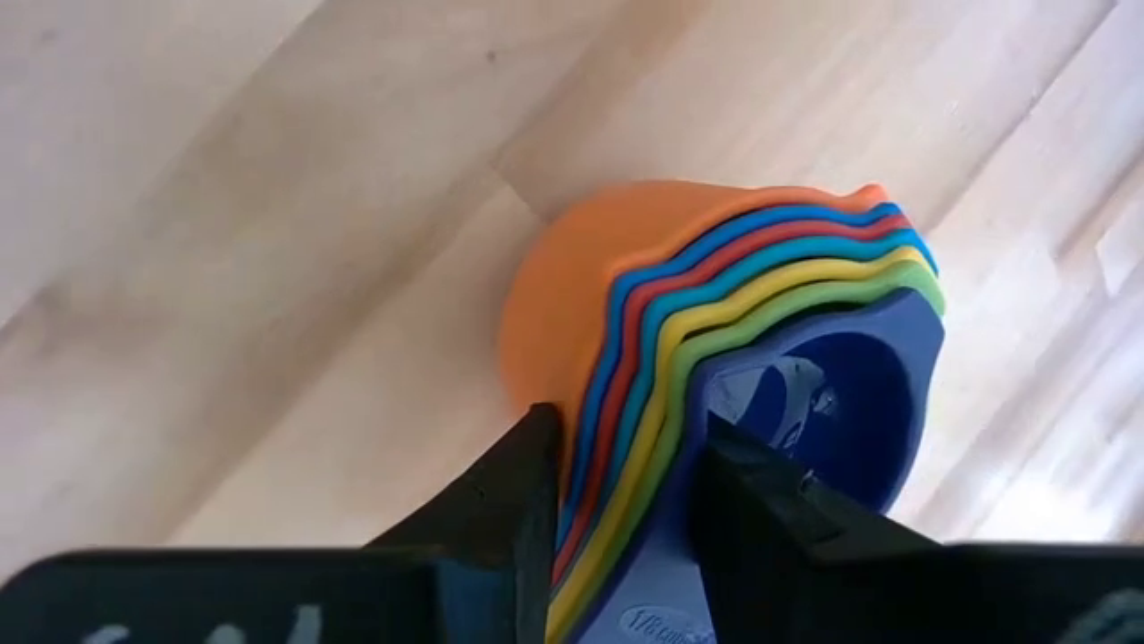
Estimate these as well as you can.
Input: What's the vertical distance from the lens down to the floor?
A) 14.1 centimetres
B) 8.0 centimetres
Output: A
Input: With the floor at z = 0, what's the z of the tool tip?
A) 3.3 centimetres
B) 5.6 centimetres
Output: B
